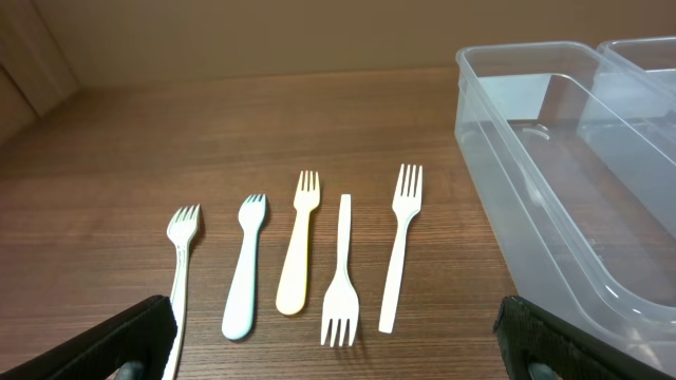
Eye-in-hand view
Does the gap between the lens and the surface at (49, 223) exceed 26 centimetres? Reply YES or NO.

YES.

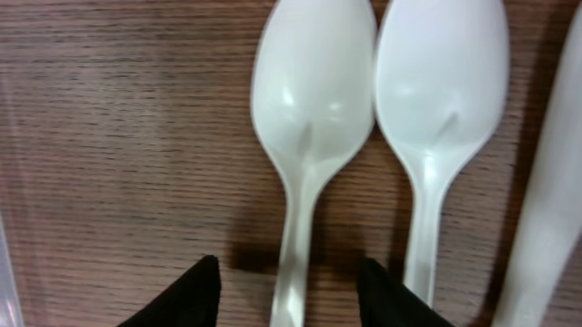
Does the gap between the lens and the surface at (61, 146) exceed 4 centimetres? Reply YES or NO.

YES.

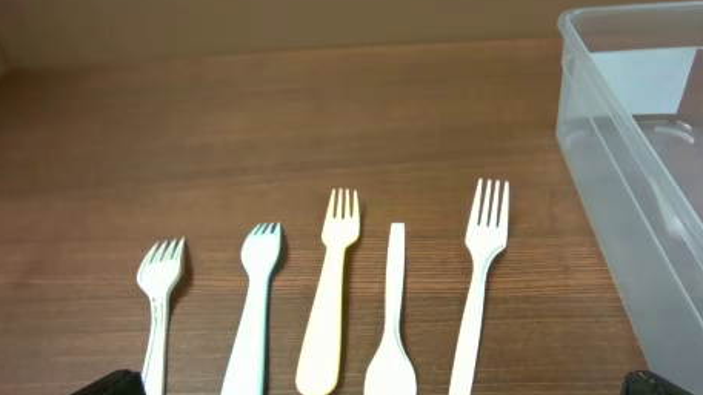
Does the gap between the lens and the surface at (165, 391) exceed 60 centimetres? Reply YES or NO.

NO.

